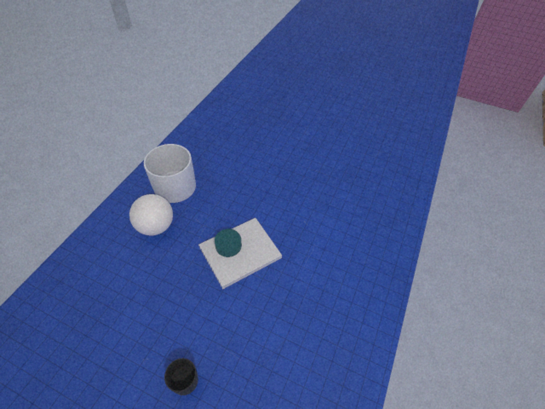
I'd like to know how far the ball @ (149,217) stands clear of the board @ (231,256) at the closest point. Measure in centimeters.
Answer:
approx. 6 cm
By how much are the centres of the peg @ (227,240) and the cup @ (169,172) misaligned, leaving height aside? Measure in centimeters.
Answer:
approx. 17 cm
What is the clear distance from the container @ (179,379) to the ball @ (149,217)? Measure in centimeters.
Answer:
approx. 20 cm
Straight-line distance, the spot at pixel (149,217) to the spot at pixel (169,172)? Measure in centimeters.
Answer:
approx. 15 cm
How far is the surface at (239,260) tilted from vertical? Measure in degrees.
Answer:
approx. 90°
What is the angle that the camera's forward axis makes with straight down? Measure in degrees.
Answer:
approx. 38°
